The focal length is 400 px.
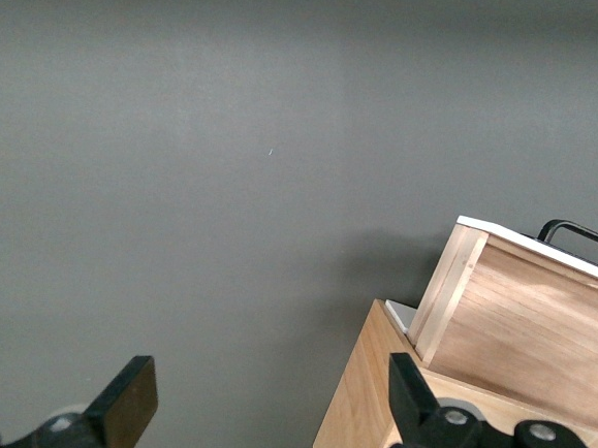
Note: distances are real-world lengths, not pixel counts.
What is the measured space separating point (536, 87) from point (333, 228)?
0.329 meters

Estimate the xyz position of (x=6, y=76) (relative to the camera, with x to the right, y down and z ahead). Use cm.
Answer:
(-38.4, -19.3, 52.5)

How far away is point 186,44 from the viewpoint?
519 mm

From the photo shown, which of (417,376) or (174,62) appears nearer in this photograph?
(417,376)

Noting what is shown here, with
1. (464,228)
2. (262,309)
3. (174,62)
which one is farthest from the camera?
(262,309)

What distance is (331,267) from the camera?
0.569 meters

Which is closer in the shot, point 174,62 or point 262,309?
point 174,62

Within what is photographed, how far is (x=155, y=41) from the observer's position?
1.701ft

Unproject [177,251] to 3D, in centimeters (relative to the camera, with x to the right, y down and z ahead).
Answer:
(-17.2, 3.9, 56.4)

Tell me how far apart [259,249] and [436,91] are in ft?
1.048

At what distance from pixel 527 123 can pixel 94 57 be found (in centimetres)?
58.1

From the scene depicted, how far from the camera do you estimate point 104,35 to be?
517 mm

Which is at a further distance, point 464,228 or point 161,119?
point 161,119

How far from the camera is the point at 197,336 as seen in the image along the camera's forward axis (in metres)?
0.584

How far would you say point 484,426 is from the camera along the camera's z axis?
0.107 metres

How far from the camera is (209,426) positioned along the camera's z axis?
1.998 ft

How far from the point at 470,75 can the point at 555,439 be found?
0.527 meters

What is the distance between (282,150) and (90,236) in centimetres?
29.6

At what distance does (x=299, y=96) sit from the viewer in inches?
20.89

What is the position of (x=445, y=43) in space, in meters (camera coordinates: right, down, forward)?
(0.191, -0.235, 0.521)

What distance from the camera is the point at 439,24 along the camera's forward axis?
0.517 metres

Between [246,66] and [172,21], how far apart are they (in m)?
0.109

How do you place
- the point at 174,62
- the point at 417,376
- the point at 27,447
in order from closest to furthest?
the point at 27,447, the point at 417,376, the point at 174,62
